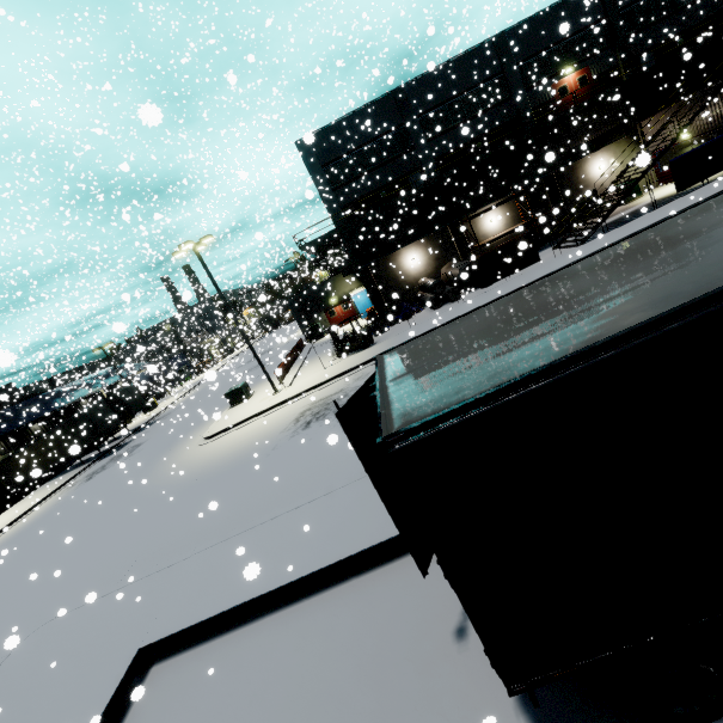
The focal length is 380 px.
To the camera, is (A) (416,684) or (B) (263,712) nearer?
(A) (416,684)

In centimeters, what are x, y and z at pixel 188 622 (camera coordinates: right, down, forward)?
(-349, 524, 789)

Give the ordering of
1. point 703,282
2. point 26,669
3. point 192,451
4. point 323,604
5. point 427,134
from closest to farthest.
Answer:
point 703,282 → point 323,604 → point 26,669 → point 192,451 → point 427,134

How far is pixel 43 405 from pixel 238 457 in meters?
39.9

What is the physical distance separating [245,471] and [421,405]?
13300mm

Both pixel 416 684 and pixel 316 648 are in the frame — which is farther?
pixel 316 648

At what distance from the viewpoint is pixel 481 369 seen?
131 inches

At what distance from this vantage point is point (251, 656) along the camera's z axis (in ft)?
22.8

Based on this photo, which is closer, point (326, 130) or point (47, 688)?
point (47, 688)

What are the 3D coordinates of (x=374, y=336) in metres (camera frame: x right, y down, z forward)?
(0.92, -1.78, 26.52)

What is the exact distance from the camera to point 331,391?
64.6 feet

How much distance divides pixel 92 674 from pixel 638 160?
1295 centimetres

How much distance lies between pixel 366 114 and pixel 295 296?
58.2 feet

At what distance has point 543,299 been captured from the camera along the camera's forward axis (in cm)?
434

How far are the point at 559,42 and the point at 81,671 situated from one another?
40.6 metres

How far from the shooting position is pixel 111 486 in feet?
75.3

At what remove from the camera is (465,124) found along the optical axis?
93.2 ft

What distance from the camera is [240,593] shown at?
793 centimetres

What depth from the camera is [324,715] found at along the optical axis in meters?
5.43

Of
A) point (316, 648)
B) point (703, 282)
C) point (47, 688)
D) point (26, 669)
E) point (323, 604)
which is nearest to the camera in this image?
point (703, 282)

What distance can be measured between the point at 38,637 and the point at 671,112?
136 ft

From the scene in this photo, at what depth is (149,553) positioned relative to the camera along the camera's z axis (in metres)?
12.3

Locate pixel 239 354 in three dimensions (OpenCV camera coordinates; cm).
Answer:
(-2327, -148, 7353)
